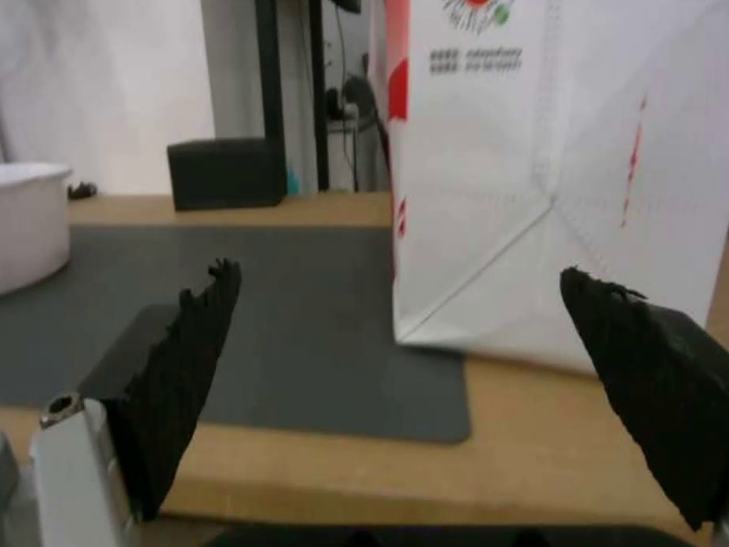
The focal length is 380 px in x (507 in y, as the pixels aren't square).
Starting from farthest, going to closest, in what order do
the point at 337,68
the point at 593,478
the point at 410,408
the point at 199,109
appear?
1. the point at 337,68
2. the point at 199,109
3. the point at 410,408
4. the point at 593,478

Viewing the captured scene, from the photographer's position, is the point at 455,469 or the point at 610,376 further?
the point at 455,469

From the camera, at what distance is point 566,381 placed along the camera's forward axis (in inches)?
11.10

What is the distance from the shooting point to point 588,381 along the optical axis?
280 mm

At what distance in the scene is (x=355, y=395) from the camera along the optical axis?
0.914 feet

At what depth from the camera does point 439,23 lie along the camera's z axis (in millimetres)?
251

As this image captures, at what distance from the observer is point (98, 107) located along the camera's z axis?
0.883 m

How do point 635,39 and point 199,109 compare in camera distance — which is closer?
point 635,39

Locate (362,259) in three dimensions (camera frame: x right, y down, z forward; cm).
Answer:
(-0.3, -1.4, 49.7)

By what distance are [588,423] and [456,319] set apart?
100 millimetres

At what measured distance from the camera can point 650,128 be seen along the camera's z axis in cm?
22.7

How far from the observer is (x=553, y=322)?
0.270 metres

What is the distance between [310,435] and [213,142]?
641 millimetres

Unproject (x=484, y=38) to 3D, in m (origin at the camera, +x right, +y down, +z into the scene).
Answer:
(0.077, -0.114, 0.244)

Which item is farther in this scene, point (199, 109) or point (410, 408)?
point (199, 109)

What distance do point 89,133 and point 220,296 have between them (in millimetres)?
1027

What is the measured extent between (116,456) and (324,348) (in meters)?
0.260

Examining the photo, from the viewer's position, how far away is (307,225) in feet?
2.069

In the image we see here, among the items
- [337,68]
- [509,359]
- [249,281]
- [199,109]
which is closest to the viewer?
[509,359]

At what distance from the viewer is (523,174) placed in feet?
0.830

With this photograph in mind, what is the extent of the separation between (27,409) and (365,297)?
28.5cm

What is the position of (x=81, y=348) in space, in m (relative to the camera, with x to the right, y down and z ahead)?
(-0.257, 0.051, 0.346)

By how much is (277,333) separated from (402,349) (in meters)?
0.117
